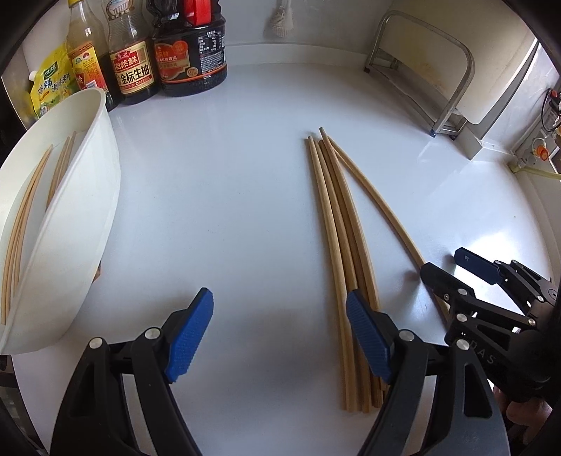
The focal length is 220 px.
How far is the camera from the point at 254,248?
14.8 cm

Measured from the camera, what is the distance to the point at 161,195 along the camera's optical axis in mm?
159

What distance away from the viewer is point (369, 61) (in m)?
0.29

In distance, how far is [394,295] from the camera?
14.1 centimetres

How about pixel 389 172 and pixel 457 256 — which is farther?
pixel 389 172

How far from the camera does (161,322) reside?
0.12 meters

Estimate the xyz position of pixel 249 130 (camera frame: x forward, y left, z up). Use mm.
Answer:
(198, 31, 105)

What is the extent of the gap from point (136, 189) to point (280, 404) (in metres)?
0.20

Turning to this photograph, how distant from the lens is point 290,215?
0.527 ft

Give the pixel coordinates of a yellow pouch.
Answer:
[49,88]

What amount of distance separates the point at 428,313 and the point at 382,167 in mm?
146

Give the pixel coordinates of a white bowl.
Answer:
[88, 225]

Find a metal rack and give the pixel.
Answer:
[421,70]

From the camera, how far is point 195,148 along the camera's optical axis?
0.18 metres

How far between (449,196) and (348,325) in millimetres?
197

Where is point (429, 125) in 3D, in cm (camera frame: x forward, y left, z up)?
(23.9, -23.0, 16.9)

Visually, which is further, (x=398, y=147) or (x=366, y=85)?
(x=366, y=85)

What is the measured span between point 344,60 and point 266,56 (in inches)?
6.09

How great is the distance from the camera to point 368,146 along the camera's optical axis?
20.5 centimetres
